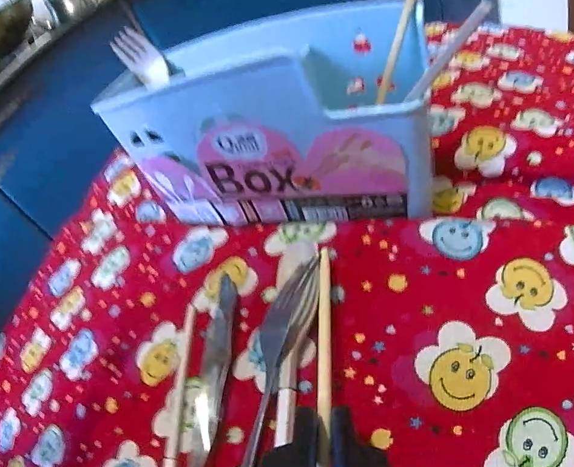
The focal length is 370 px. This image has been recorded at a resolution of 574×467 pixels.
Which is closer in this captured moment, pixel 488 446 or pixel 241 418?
pixel 488 446

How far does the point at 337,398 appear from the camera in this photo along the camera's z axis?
144 mm

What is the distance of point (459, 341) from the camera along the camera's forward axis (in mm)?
139

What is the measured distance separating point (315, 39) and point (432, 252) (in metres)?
0.136

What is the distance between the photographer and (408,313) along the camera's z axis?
158 mm

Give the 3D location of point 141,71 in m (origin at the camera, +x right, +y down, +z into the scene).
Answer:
(-0.103, -0.120, 0.233)

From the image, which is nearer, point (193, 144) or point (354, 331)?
point (354, 331)

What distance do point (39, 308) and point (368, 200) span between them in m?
0.301

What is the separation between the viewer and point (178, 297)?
22.2cm

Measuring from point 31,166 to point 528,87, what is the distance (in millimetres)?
746

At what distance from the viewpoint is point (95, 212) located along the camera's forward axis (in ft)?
1.185

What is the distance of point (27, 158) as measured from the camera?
565 millimetres

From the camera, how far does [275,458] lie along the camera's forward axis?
8.1 centimetres

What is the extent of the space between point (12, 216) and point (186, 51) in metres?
0.591

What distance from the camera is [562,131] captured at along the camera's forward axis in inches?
7.74

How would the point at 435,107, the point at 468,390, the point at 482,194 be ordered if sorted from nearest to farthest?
1. the point at 468,390
2. the point at 482,194
3. the point at 435,107

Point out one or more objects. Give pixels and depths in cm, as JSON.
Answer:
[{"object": "fork", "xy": [138, 56], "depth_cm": 22.4}, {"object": "knife", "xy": [213, 363], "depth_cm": 17.7}, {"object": "wooden chopstick", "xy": [324, 327], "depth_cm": 15.5}, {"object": "red smiley-flower cloth", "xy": [532, 357], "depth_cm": 12.2}, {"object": "box", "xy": [271, 114], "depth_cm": 17.2}]

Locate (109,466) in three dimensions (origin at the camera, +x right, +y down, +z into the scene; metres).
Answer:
(-0.105, 0.122, 0.162)
